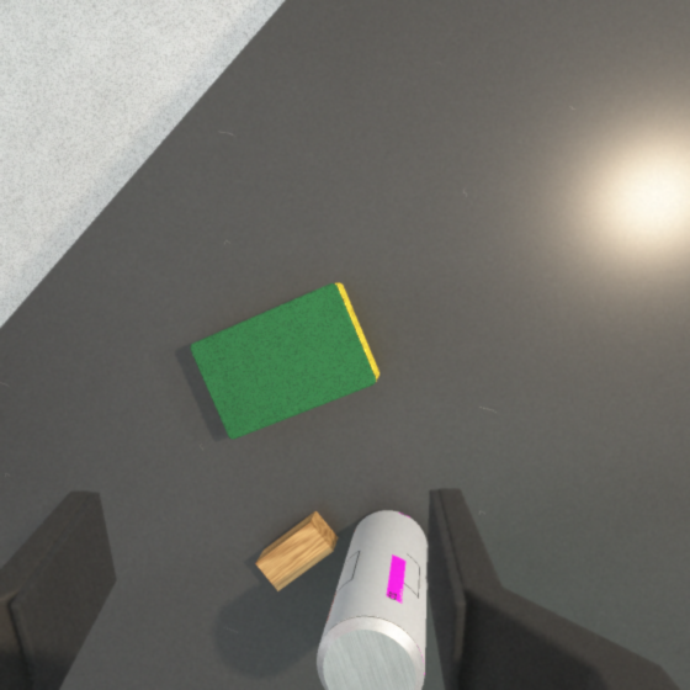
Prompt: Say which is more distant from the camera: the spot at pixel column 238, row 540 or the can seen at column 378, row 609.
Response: the spot at pixel column 238, row 540

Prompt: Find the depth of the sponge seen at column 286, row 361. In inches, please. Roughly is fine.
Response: 15 inches

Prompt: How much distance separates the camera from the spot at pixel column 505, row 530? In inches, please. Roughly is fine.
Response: 15 inches

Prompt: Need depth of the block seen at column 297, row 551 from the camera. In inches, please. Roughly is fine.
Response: 15 inches

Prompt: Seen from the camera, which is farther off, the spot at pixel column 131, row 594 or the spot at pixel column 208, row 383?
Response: the spot at pixel column 131, row 594

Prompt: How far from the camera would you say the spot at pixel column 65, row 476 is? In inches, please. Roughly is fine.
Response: 17 inches

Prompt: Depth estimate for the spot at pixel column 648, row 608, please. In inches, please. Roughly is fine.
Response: 15 inches

